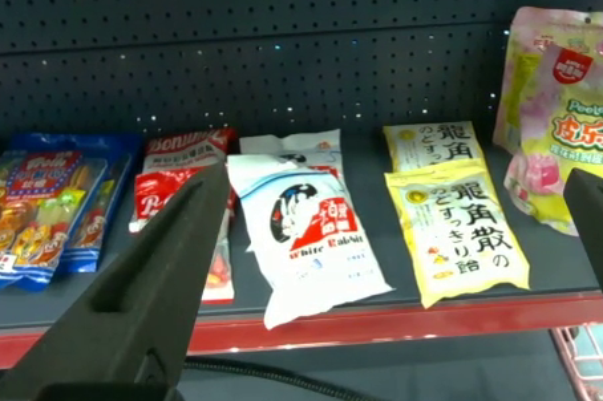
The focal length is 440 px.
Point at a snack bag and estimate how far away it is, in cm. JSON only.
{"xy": [466, 254], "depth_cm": 46.7}
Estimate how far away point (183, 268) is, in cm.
9.5
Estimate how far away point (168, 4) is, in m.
0.484
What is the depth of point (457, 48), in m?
0.549
